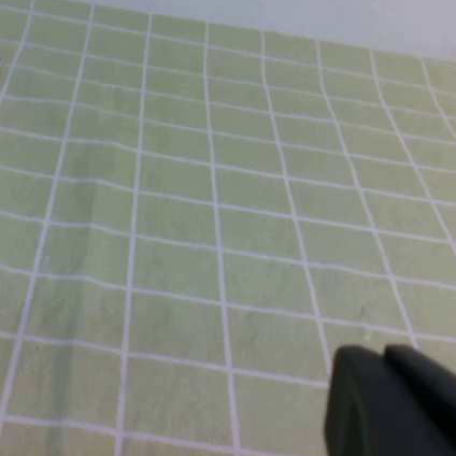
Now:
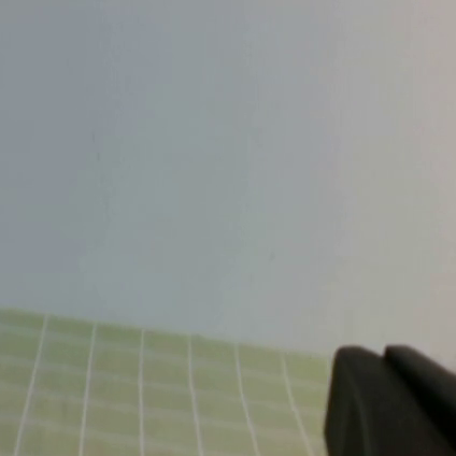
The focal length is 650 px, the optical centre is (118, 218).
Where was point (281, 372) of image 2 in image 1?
[370, 71]
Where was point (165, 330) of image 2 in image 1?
[233, 25]
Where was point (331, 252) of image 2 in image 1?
out of view
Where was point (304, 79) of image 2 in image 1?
out of view
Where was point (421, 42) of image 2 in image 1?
out of view
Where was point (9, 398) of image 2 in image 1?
[54, 82]
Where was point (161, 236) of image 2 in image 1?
out of view
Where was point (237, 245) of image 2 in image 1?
out of view
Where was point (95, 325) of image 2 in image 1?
[150, 17]
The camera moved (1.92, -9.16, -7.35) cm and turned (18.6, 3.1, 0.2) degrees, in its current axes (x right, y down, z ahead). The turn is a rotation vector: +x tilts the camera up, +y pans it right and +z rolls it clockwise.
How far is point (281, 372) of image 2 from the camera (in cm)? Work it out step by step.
Match in image 1: (370, 71)
Lens distortion: small
Without the rotation = (370, 71) rotated by (-18.6, -3.1, -0.2) degrees = (326, 285)
Parallax in y = 285 − 372 = -87 px
Pixels from centre = 285 − 218 = 67 px
Depth = (focal length × move down − pixels from centre × move ahead) / parallax = (650 × (-9.16) − 67 × (-7.35)) / (-87) = (-5954 − (-492.45)) / (-87) = -5461.55 / (-87) = 62.8 cm
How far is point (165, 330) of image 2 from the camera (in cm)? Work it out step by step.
Match in image 1: (233, 25)
Lens distortion: small
Without the rotation = (233, 25) rotated by (-18.6, -3.1, -0.2) degrees = (193, 242)
Parallax in y = 242 − 330 = -88 px
Pixels from centre = 242 − 218 = 24 px
Depth = (focal length × move down − pixels from centre × move ahead) / parallax = (650 × (-9.16) − 24 × (-7.35)) / (-88) = (-5954 − (-176.4)) / (-88) = -5777.6 / (-88) = 65.7 cm
